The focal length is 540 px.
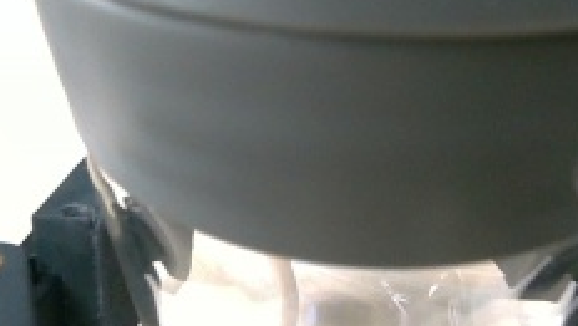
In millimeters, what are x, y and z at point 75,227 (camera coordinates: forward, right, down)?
(72, -28, 9)

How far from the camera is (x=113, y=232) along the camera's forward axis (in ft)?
0.248

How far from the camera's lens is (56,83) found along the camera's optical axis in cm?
27.0

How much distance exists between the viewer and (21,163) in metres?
0.227

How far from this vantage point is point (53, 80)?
272mm

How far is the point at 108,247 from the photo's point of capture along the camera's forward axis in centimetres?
7.6

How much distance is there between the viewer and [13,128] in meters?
0.245

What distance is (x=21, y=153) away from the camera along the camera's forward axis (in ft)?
0.763

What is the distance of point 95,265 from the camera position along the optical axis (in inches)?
2.89

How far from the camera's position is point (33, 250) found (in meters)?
0.074
